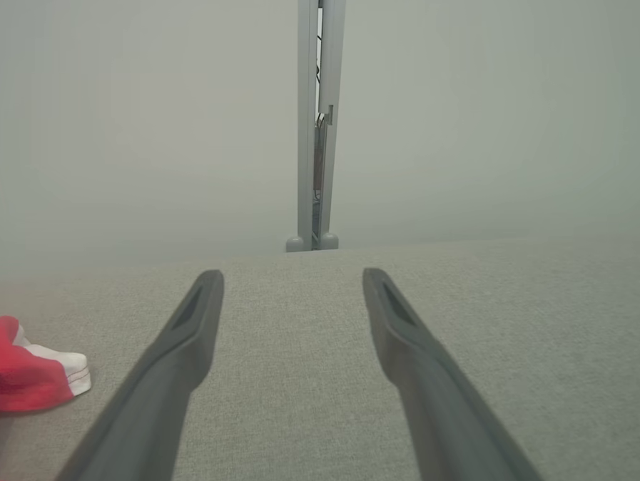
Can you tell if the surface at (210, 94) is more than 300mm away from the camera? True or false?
true
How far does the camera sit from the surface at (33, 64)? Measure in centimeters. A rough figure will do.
51cm
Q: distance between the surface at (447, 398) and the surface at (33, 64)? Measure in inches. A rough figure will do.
28in
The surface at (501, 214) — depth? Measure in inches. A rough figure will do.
32in
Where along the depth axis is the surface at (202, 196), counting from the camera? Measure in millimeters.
666mm
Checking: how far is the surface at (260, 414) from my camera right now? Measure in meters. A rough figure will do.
0.24m
